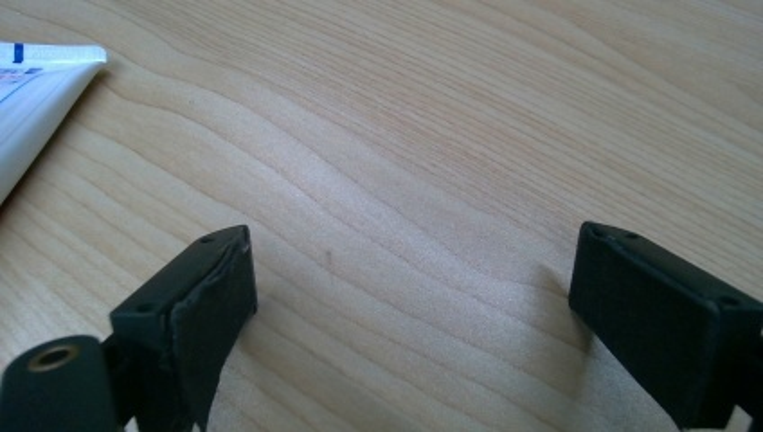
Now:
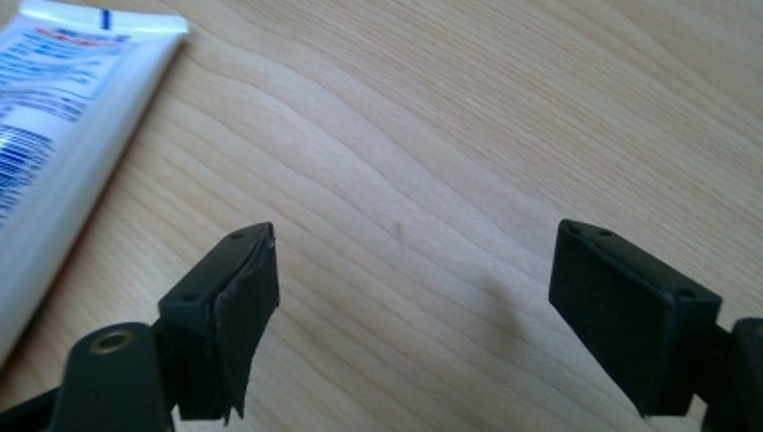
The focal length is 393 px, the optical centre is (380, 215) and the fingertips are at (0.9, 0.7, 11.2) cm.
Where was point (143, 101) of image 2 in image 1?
[45, 132]
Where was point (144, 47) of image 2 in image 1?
[51, 76]
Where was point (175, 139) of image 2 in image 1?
[81, 171]
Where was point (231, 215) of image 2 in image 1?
[135, 251]
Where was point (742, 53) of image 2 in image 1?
[700, 53]
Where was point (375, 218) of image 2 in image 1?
[300, 246]
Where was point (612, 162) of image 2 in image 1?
[573, 170]
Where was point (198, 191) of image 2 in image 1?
[100, 227]
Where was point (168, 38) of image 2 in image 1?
[81, 67]
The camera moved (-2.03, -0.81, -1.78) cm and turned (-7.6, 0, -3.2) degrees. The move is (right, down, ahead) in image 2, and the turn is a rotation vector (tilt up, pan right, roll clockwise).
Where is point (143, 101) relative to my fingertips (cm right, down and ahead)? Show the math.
Match in image 1: (45, 132)
Lens distortion: small
Without the rotation = (45, 132) rotated by (7.6, 0, 3.2) degrees = (38, 56)
Parallax in x = 38 - 143 = -105 px
Pixels from centre = 38 - 380 = -342 px
Depth = (focal length * move right - pixels from centre * move ahead) / parallax = (393 * (-2.03) - (-342) * (-1.78)) / (-105) = (-797.79 - 608.76) / (-105) = -1406.55 / (-105) = 13.4 cm
Right of the camera = (x - centre x) * depth / focal length = (143 - 380) * 13.4 / 393 = -8.1 cm
Down from the camera = (y - centre y) * depth / focal length = (101 - 215) * 13.4 / 393 = -3.9 cm
From the fingertips = (right, down, depth) - fingertips = (-8.1, -3.9, 13.4) - (0.9, 0.7, 11.2) = (-9.0, -4.6, 2.2) cm
Between the fingers? no
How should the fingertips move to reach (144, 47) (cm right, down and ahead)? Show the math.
Match in image 1: (51, 76)
Lens distortion: small
Without the rotation = (51, 76) rotated by (7.6, 0, 3.2) degrees = (41, -6)
Parallax in x = 41 - 144 = -103 px
Pixels from centre = 41 - 380 = -339 px
Depth = (focal length * move right - pixels from centre * move ahead) / parallax = (393 * (-2.03) - (-339) * (-1.78)) / (-103) = (-797.79 - 603.42) / (-103) = -1401.21 / (-103) = 13.6 cm
Right of the camera ≈ -8.3 cm
Down from the camera ≈ -5.9 cm
From the fingertips = (right, down, depth) - fingertips = (-8.3, -5.9, 13.6) - (0.9, 0.7, 11.2) = (-9.2, -6.6, 2.4) cm
Between the fingers? no
